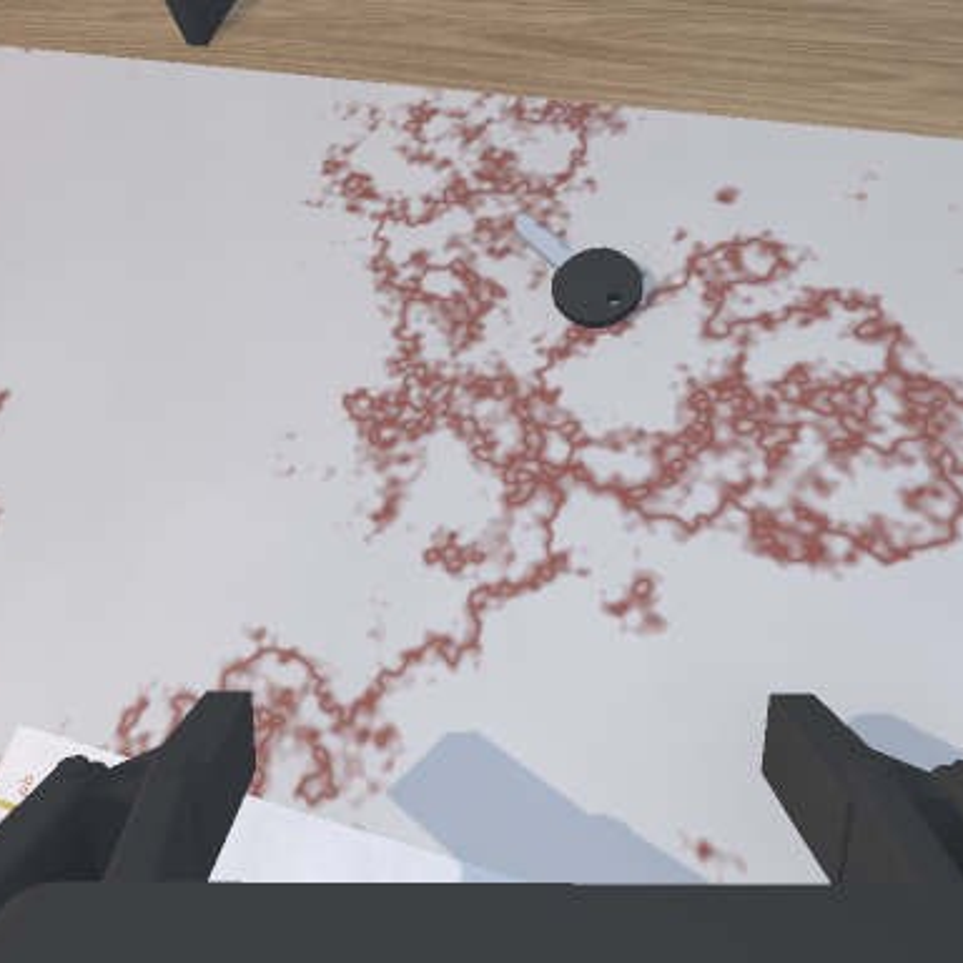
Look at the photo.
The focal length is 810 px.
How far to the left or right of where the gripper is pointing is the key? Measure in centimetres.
2.5 to the right

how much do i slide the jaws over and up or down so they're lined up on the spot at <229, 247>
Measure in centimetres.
8.3 to the left / 9.6 up

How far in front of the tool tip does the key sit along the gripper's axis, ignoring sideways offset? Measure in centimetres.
8.7

